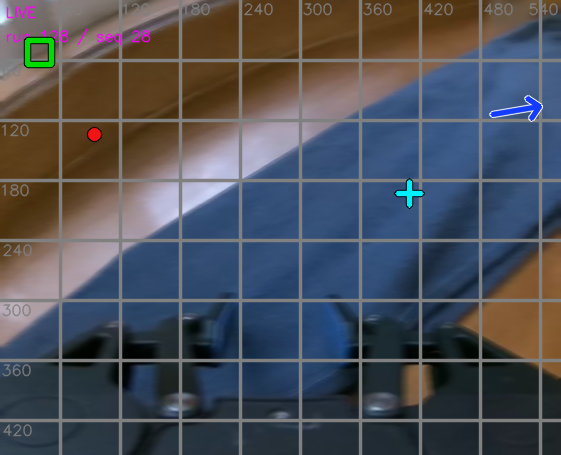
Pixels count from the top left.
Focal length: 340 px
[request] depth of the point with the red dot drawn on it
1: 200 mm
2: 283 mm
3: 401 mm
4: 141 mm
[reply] 2: 283 mm
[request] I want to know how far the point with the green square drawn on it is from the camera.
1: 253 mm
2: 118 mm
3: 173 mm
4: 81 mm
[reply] 1: 253 mm
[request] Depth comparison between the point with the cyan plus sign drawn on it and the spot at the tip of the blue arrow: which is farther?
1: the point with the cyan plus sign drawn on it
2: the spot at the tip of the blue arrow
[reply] 2: the spot at the tip of the blue arrow
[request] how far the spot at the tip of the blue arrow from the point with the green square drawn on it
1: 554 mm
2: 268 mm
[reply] 1: 554 mm
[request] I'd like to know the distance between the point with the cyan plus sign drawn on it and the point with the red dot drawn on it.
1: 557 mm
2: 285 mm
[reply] 2: 285 mm
